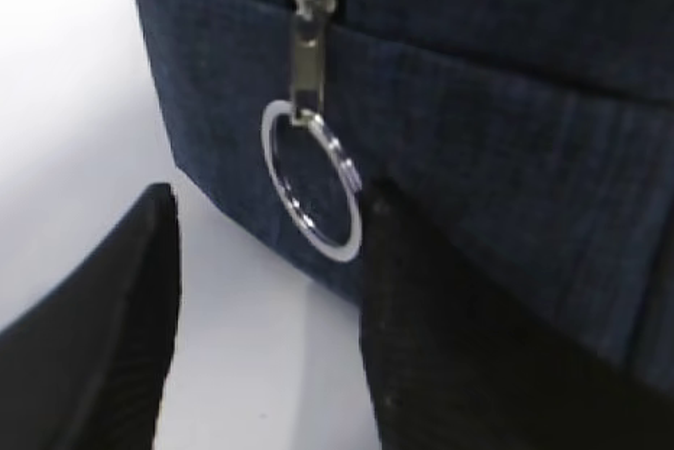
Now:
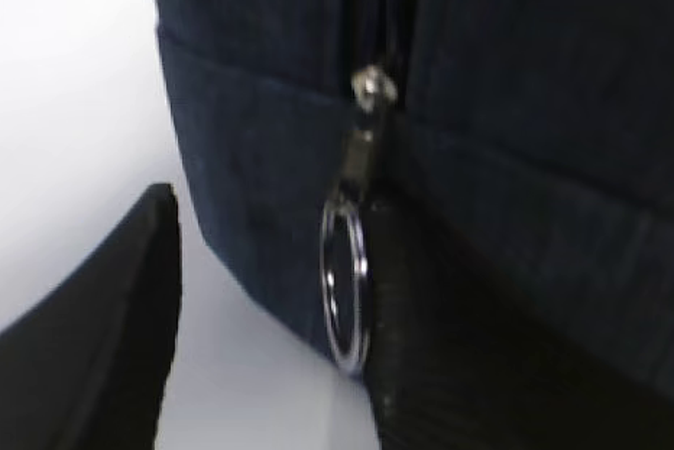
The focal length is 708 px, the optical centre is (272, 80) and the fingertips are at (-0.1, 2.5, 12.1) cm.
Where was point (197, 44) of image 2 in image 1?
out of view
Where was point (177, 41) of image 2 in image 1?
out of view
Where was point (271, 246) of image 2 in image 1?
[234, 159]
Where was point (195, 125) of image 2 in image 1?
[159, 30]
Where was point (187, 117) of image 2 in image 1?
[152, 22]
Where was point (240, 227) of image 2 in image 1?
[206, 142]
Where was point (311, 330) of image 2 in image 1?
[278, 238]
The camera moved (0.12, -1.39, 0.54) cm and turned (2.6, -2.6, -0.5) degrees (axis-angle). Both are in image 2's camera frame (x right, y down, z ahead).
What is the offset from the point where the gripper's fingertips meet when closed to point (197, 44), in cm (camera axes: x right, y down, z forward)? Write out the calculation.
In image 1: out of view, so can't triangulate
Depth by eye: about 12.1 cm
Right of the camera = (x - centre x) * depth / focal length = (197 - 272) * 12.1 / 708 = -1.3 cm
Down from the camera = (y - centre y) * depth / focal length = (44 - 80) * 12.1 / 708 = -0.6 cm
Offset = (right, down, depth) - fingertips = (-1.3, -0.6, 12.1) - (-0.1, 2.5, 12.1) = (-1.2, -3.1, 0.0) cm
Between the fingers? no
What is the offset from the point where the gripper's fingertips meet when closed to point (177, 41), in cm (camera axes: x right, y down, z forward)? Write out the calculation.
In image 1: out of view, so can't triangulate
Depth by eye: about 12.5 cm
Right of the camera = (x - centre x) * depth / focal length = (177 - 272) * 12.5 / 708 = -1.7 cm
Down from the camera = (y - centre y) * depth / focal length = (41 - 80) * 12.5 / 708 = -0.7 cm
Offset = (right, down, depth) - fingertips = (-1.7, -0.7, 12.5) - (-0.1, 2.5, 12.1) = (-1.6, -3.2, 0.4) cm
Between the fingers? no
